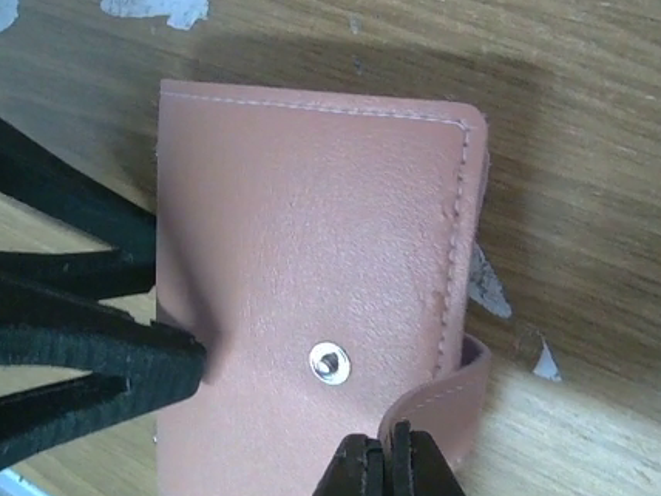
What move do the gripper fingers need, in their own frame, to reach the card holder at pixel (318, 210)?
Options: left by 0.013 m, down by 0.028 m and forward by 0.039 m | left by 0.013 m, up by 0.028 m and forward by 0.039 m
left by 0.013 m, up by 0.028 m and forward by 0.039 m
